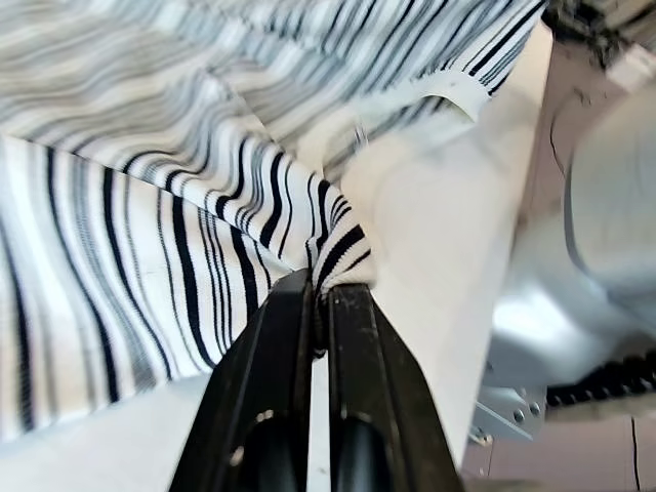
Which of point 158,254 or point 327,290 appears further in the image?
point 158,254

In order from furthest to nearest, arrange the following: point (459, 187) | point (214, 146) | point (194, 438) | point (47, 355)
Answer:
point (459, 187) > point (214, 146) > point (47, 355) > point (194, 438)

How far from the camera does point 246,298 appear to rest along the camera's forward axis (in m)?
0.120

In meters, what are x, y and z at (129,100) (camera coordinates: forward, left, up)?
(0.175, 0.113, 0.092)

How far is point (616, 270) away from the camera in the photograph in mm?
164

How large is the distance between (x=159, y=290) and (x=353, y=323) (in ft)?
0.295

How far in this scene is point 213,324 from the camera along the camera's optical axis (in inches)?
4.72

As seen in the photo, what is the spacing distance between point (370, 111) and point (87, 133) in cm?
17.0

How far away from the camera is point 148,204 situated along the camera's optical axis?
131mm

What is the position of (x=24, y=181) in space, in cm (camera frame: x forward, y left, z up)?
(12.6, 12.6, 3.3)

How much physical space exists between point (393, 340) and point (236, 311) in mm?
73

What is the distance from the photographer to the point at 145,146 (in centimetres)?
15.5

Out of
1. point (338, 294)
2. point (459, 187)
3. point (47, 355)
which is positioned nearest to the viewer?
point (338, 294)

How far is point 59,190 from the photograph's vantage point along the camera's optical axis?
0.128 meters

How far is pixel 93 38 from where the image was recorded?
0.187 meters

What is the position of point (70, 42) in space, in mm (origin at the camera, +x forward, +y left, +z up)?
(182, 156, 132)

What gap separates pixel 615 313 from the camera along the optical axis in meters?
0.182

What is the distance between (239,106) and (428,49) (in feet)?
0.423

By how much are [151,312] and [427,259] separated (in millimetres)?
151

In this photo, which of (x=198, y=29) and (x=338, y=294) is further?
(x=198, y=29)

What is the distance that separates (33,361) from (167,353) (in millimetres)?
48

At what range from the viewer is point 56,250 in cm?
12.2

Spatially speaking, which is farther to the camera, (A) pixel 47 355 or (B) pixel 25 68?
(B) pixel 25 68
